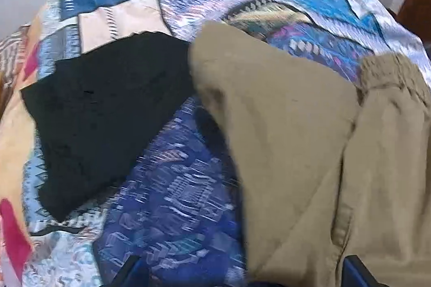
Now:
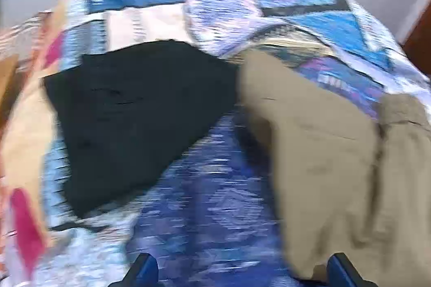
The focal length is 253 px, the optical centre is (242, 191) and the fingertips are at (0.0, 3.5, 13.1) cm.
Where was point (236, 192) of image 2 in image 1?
[192, 178]
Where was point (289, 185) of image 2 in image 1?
[242, 163]
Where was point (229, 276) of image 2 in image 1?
[179, 271]
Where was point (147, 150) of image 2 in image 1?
[118, 145]
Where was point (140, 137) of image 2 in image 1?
[111, 133]
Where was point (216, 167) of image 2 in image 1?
[175, 152]
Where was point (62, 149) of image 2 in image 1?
[39, 156]
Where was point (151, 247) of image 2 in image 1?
[115, 244]
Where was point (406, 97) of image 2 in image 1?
[390, 57]
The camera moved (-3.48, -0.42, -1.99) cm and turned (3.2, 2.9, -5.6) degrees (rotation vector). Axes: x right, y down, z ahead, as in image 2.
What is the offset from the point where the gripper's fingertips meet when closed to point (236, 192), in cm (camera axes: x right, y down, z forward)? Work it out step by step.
In image 1: (192, 178)
Lens distortion: small
Corrected for the turn = (192, 178) rotated by (-3.2, -2.9, 5.6) degrees = (180, 187)
Disparity in x = 180 - 236 = -56 px
Pixels from centre = 180 - 242 = -62 px
Depth = (focal length * move right - pixels from centre * move ahead) / disparity = (253 * (-3.48) - (-62) * (-1.99)) / (-56) = (-880.44 - 123.38) / (-56) = -1003.82 / (-56) = 17.9 cm
Right of the camera = (x - centre x) * depth / focal length = (236 - 242) * 17.9 / 253 = -0.4 cm
Down from the camera = (y - centre y) * depth / focal length = (192 - 191) * 17.9 / 253 = 0.1 cm
Offset = (right, down, depth) - fingertips = (-0.4, 0.1, 17.9) - (0.0, 3.5, 13.1) = (-0.4, -3.4, 4.8) cm
Is that point where the fingertips would close? no
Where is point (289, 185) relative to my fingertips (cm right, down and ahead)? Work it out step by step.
In image 1: (242, 163)
Lens distortion: small
Corrected for the turn = (242, 163) rotated by (-3.2, -2.9, 5.6) degrees = (231, 177)
Disparity in x = 231 - 289 = -58 px
Pixels from centre = 231 - 242 = -11 px
Depth = (focal length * move right - pixels from centre * move ahead) / disparity = (253 * (-3.48) - (-11) * (-1.99)) / (-58) = (-880.44 - 21.89) / (-58) = -902.33 / (-58) = 15.6 cm
Right of the camera = (x - centre x) * depth / focal length = (289 - 242) * 15.6 / 253 = 2.9 cm
Down from the camera = (y - centre y) * depth / focal length = (185 - 191) * 15.6 / 253 = -0.4 cm
Offset = (right, down, depth) - fingertips = (2.9, -0.4, 15.6) - (0.0, 3.5, 13.1) = (2.9, -3.9, 2.5) cm
Is that point where the fingertips would close? no
